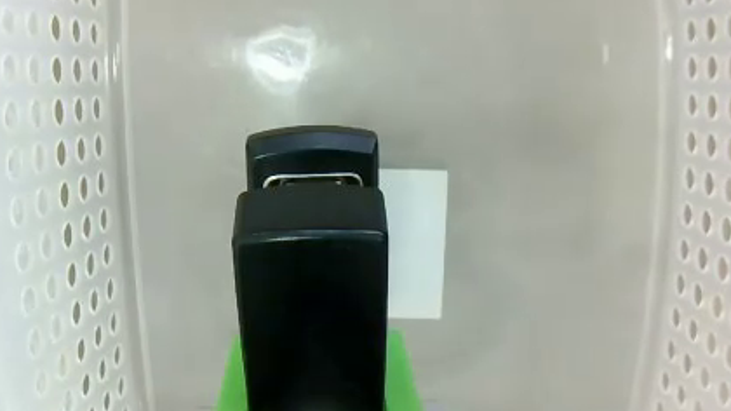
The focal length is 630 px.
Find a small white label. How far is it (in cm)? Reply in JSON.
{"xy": [415, 194], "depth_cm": 20.2}
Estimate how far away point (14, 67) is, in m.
0.148
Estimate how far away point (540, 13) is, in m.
0.189
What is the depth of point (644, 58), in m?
0.186
